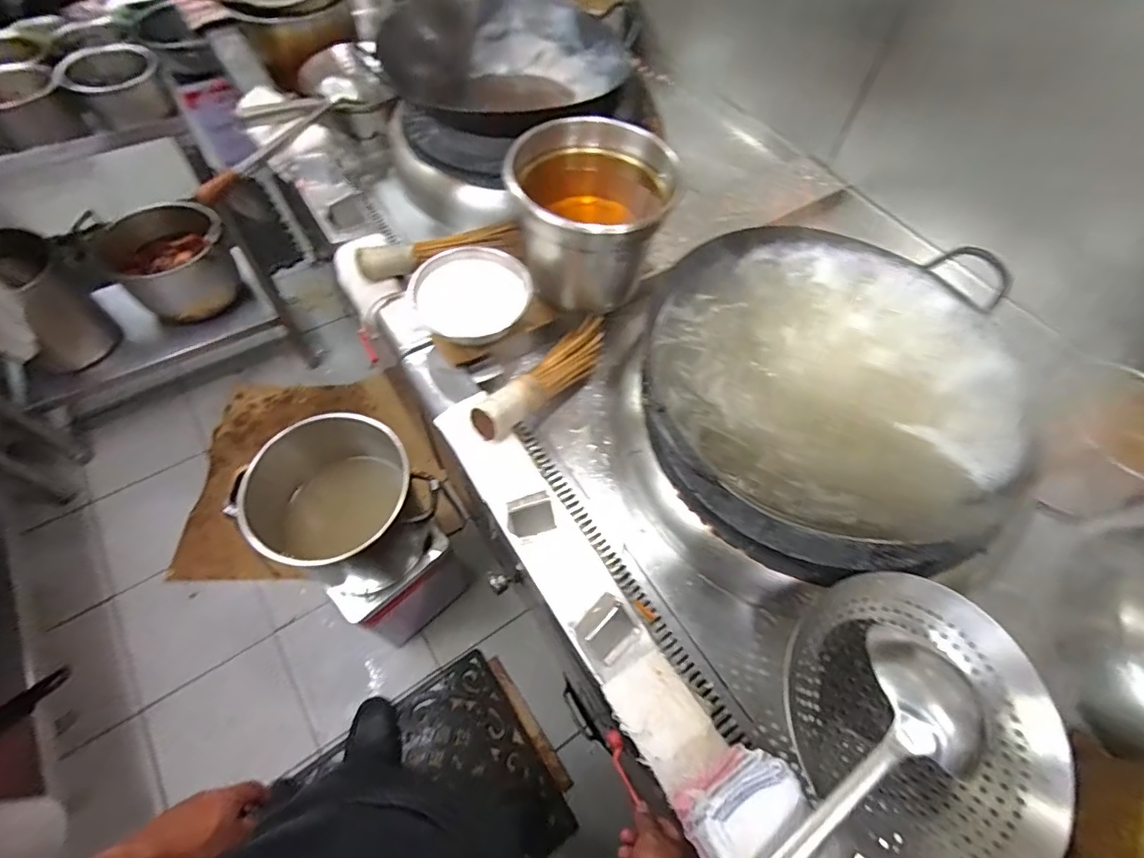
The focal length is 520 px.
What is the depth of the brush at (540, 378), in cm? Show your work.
Opposite edges: (477, 433), (604, 333)
True size across the view ≈ 23.0 cm
Size in the image = sqrt((604 - 477)^2 + (433 - 333)^2) = 162 px
Distance from the camera = focal length * true size / size in the image = 520 * 23.0 / 162 = 73.8 cm
